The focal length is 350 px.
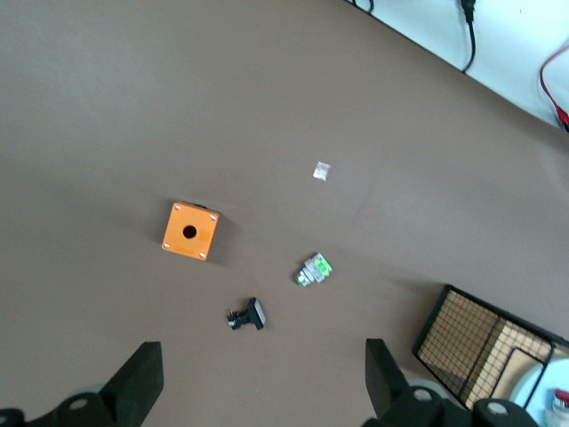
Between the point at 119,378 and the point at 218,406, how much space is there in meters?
0.617

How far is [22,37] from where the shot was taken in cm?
54.1

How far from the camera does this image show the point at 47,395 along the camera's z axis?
0.609 meters

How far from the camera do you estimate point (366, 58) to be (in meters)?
0.610

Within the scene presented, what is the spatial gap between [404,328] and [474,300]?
0.147m

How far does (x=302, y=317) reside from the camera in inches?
25.57

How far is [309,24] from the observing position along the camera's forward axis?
59.1cm

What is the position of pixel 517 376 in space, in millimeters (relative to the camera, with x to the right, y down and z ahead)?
(330, 228, 489)

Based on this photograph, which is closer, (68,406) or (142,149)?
(68,406)

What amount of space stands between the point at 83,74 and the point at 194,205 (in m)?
0.277

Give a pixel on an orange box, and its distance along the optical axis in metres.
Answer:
(191, 231), 0.551 metres

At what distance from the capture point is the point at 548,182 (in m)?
0.681

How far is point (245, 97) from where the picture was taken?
0.592 meters

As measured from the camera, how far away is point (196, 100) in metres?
0.583

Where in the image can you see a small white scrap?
[321,171]

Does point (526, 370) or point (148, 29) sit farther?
point (148, 29)

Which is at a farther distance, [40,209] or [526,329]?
[40,209]

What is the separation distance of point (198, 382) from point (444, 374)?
0.441 m

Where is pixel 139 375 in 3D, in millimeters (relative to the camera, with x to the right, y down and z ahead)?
(-55, 59, 126)
